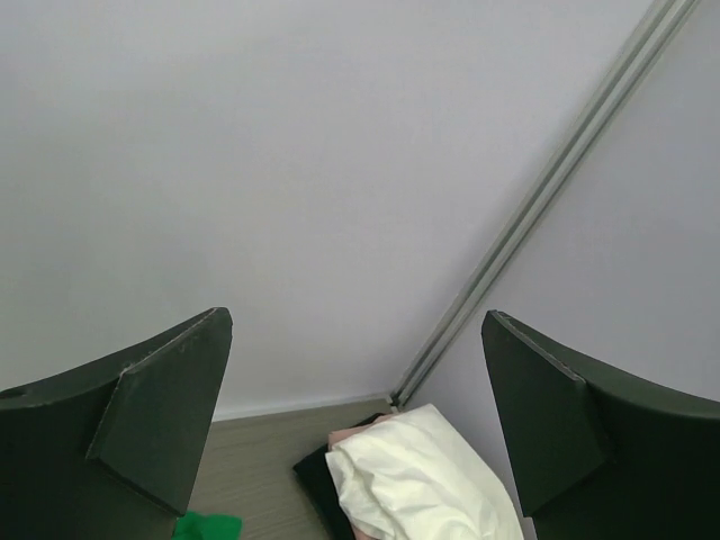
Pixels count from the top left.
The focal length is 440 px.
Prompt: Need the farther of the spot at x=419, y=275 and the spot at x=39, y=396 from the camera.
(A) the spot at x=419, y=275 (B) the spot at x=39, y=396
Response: (A) the spot at x=419, y=275

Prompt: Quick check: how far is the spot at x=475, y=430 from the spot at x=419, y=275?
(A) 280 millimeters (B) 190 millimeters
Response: (A) 280 millimeters

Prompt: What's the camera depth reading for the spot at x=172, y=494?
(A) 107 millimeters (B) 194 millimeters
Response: (A) 107 millimeters

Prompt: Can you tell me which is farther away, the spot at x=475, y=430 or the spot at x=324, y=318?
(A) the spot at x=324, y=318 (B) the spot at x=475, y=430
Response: (B) the spot at x=475, y=430

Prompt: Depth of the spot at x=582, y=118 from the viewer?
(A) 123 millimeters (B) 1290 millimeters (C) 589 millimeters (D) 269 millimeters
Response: (C) 589 millimeters

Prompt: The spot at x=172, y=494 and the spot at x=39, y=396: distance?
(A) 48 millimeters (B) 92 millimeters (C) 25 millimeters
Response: (A) 48 millimeters

